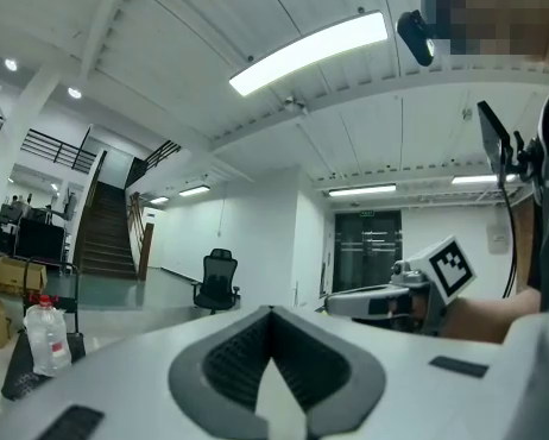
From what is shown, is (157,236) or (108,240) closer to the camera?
(108,240)

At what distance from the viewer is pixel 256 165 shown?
3.397m

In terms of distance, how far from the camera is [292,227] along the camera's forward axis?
3017 millimetres

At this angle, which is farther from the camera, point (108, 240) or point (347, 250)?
point (347, 250)

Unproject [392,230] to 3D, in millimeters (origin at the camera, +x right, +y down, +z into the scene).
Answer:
(3236, 278, 4395)

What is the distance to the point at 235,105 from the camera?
1.935 metres

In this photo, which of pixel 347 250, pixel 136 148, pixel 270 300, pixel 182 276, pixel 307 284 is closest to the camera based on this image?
pixel 270 300

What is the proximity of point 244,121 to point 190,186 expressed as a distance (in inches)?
126.64

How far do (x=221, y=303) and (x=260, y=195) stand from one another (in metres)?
2.164

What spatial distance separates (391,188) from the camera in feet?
8.933

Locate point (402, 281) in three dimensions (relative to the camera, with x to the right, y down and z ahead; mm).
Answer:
(173, 83, 206)

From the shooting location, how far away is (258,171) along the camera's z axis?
362.8cm

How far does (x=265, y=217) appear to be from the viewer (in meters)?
3.366

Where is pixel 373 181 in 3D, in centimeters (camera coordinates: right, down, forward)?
(191.1, -74.5, 316.0)

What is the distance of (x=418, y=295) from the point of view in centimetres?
16.9

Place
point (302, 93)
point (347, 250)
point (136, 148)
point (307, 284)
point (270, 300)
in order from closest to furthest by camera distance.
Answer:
1. point (302, 93)
2. point (270, 300)
3. point (307, 284)
4. point (347, 250)
5. point (136, 148)

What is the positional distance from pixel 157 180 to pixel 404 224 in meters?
6.609

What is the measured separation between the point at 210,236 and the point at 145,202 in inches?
131.11

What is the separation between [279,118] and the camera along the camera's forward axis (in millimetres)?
1960

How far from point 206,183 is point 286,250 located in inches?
114.69

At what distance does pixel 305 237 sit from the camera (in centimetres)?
331.0

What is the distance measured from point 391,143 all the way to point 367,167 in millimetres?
757

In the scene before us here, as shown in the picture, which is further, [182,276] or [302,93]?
[182,276]
